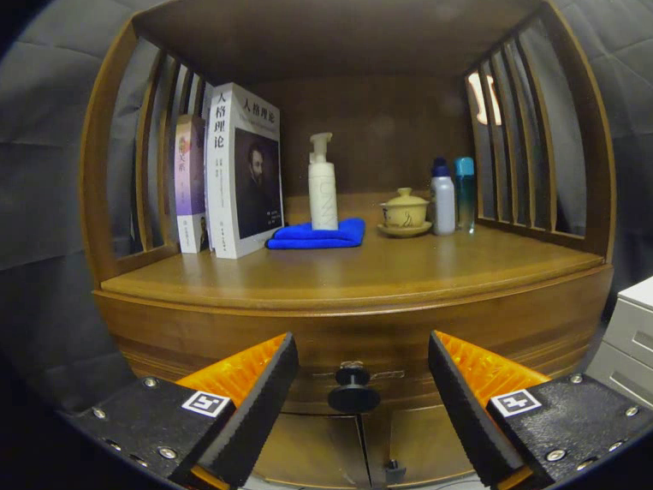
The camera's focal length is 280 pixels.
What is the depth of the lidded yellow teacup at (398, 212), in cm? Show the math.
Actual size ≈ 8.1 cm
Edges: (382, 212), (427, 212)
Size in pixels = 427 - 382 = 45 px
Depth = focal length × actual size / size in pixels = 280 × 8.1 / 45 = 50.4 cm
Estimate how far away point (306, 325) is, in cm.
18.8
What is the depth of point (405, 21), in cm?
34.3
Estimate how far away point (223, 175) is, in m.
0.379
